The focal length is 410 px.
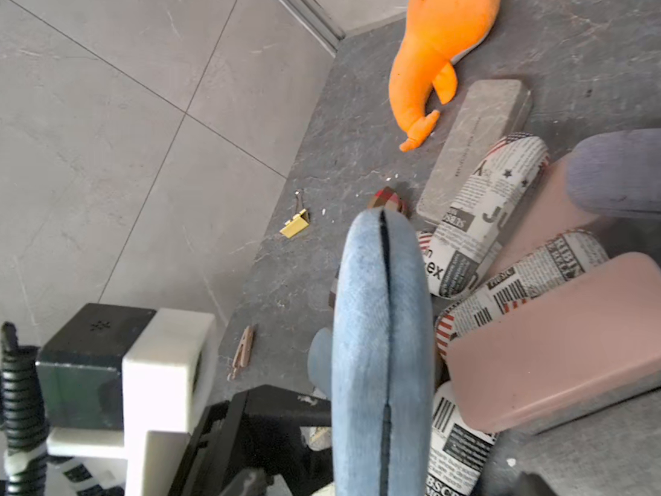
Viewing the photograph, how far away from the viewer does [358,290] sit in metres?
0.128

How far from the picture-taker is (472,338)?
31.0 centimetres

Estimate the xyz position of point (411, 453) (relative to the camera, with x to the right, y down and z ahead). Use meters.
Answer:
(0.027, 0.062, 0.128)

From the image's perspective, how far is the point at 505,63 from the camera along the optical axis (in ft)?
1.540

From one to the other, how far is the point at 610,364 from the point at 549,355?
0.128 feet

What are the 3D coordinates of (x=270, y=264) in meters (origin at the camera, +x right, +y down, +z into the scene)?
(-0.097, 0.027, 0.712)

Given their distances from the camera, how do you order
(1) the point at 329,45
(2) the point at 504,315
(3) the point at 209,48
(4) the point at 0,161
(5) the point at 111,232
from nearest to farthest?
(2) the point at 504,315 → (4) the point at 0,161 → (5) the point at 111,232 → (3) the point at 209,48 → (1) the point at 329,45

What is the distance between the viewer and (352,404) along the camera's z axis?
126 millimetres

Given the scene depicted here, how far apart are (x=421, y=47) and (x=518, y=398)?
41.0 centimetres

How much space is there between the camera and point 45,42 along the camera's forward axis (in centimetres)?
61.4

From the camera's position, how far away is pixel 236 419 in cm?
20.0

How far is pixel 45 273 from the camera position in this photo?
2.123 ft

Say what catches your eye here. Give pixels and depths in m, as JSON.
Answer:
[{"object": "smooth pink case", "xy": [570, 334], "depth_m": 0.255}]

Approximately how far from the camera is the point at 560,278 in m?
0.296

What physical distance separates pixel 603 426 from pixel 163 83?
727 mm

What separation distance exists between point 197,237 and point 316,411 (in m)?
0.608

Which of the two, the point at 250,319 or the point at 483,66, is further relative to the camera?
the point at 250,319

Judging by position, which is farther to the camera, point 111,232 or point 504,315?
point 111,232
